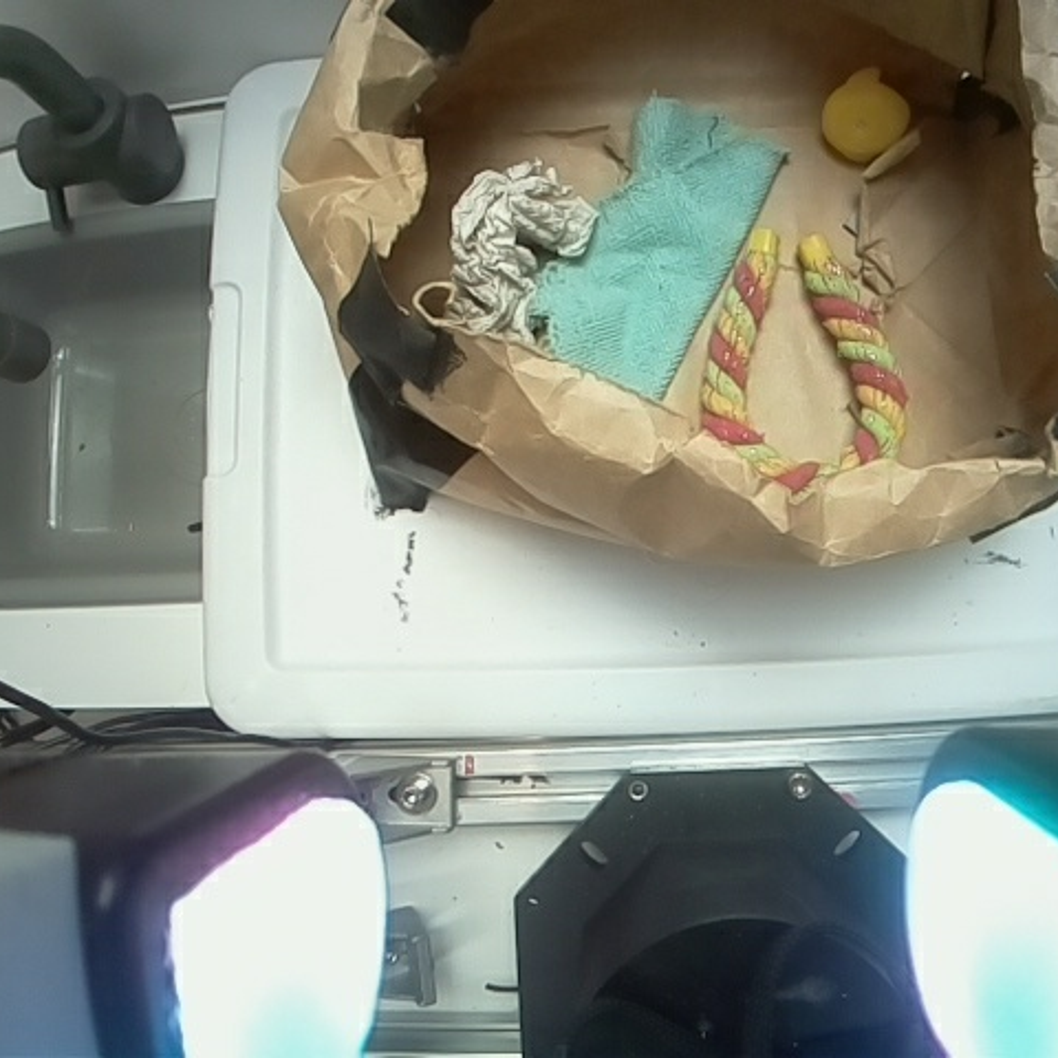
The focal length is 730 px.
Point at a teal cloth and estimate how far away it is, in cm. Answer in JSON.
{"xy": [662, 243], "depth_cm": 29.5}
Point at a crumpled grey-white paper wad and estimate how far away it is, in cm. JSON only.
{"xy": [508, 234], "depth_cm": 25.7}
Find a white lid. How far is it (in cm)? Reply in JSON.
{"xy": [679, 629], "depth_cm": 29.1}
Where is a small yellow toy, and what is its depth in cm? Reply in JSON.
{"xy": [860, 113], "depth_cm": 28.7}
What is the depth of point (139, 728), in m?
0.300
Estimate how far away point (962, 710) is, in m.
0.285
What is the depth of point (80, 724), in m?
0.301
